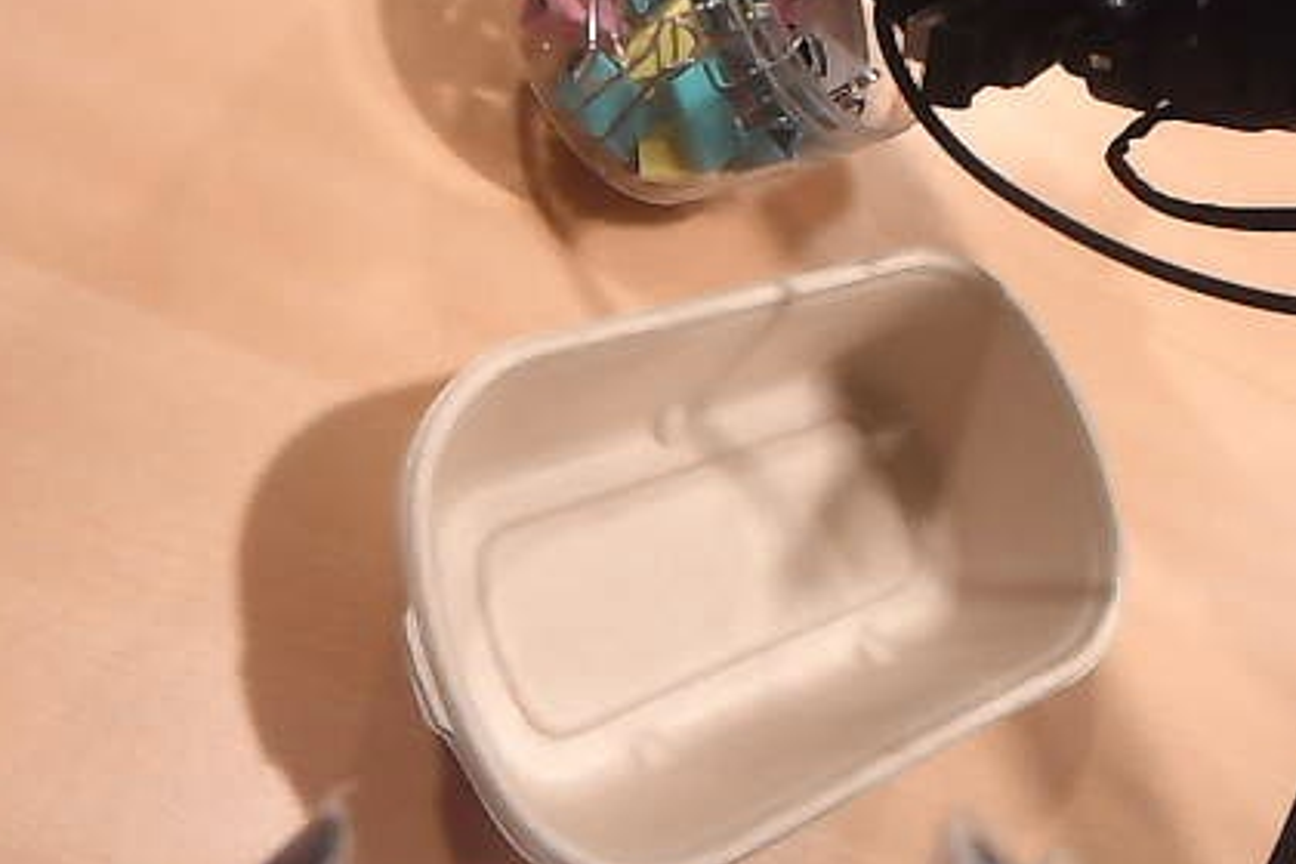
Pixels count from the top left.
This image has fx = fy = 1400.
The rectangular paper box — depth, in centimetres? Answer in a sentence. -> The picture puts the rectangular paper box at a depth of 34.8 cm.
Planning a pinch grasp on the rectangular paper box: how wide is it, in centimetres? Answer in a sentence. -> Side to side, the width of the rectangular paper box is about 11.2 cm.
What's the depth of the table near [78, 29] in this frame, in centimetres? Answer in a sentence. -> The distance from the camera to the table comes out to 31.6 cm.
